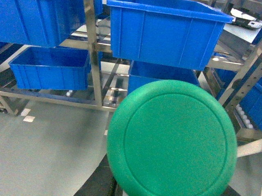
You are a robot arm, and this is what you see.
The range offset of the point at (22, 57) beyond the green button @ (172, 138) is 94.5 cm.
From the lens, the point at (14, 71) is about 92.5 cm away.
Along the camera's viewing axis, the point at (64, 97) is 100.0 cm out.
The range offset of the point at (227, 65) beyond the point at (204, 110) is 63.5 cm.
